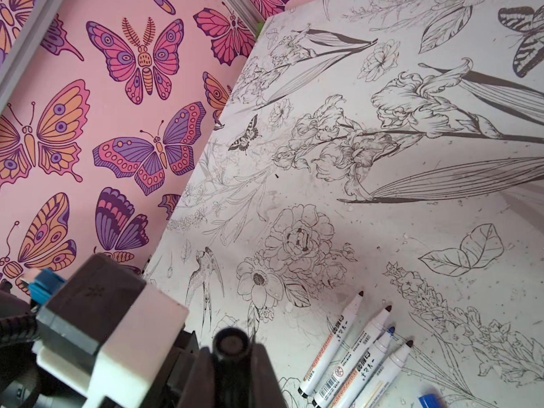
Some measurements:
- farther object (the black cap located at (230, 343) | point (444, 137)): point (444, 137)
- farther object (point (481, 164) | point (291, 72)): point (291, 72)
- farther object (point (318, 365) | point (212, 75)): point (212, 75)
